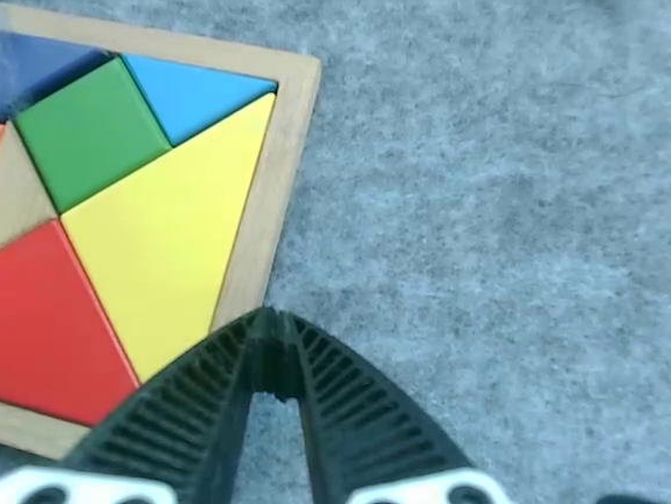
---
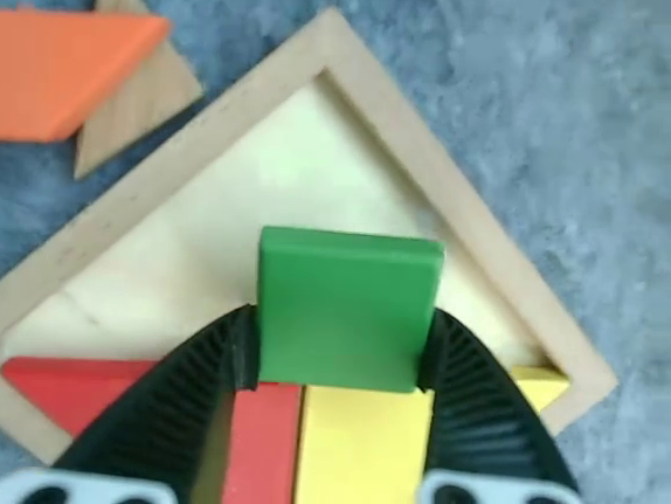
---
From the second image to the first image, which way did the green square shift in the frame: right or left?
left

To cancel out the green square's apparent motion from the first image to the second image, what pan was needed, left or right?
right

